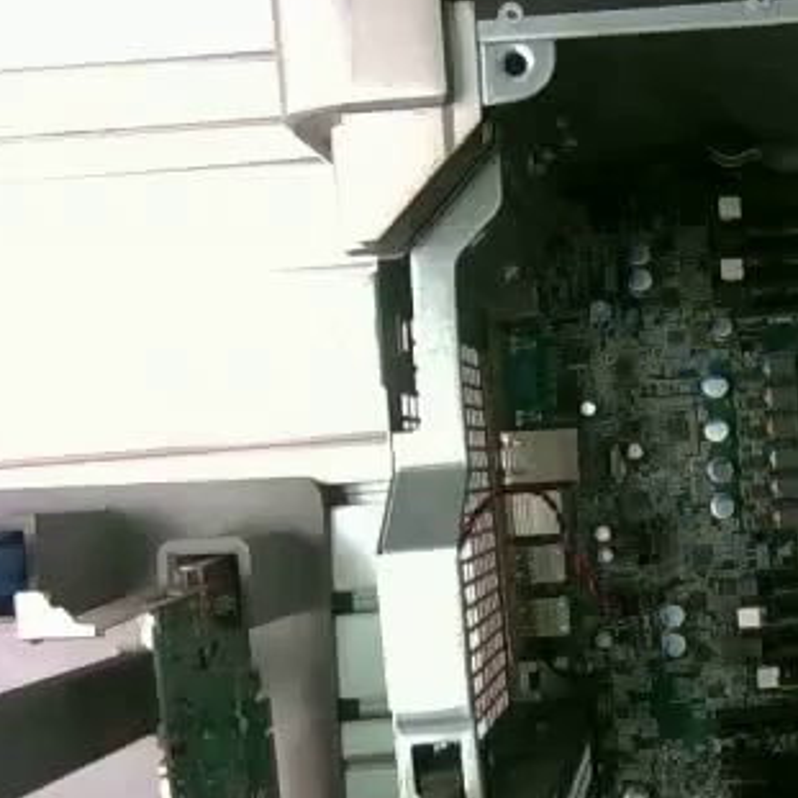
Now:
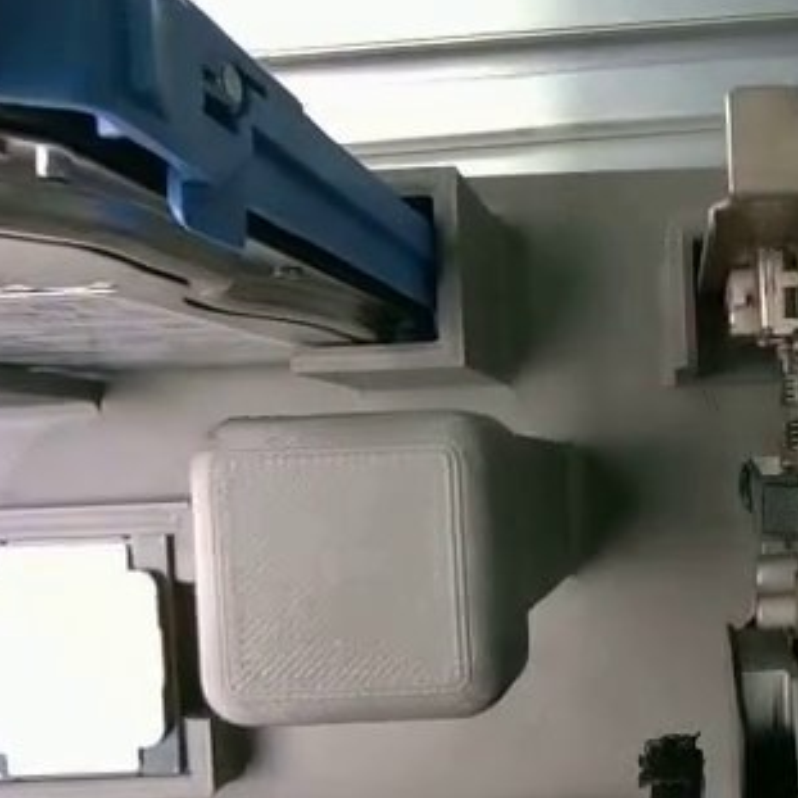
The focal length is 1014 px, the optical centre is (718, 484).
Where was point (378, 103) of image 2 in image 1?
[36, 429]
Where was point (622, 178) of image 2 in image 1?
[183, 481]
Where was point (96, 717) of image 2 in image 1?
out of view
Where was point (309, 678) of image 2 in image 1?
out of view
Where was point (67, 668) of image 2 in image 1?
out of view
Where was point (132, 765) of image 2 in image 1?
out of view
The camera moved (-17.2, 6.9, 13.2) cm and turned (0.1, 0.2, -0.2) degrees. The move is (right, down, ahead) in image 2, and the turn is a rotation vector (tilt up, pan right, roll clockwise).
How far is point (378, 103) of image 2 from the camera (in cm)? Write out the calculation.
Same point in image 1: (36, 429)
Lens distortion: too large to triangulate
Depth by eye ~ 23.5 cm
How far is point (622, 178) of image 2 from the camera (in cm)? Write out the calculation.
Same point in image 1: (183, 481)
Lens distortion: small
Corrected for the turn = (183, 481) rotated by (-0.1, -0.2, 0.2) degrees = (178, 481)
Disparity in x = 178 - 622 = -444 px
Pixels from centre = 178 - 718 = -540 px
Depth = (focal length * move right - pixels from centre * move ahead) / disparity = (1014 * (-17.2) - (-540) * 13.2) / (-444) = (-17440.8 - (-7128)) / (-444) = -10312.8 / (-444) = 23.2 cm
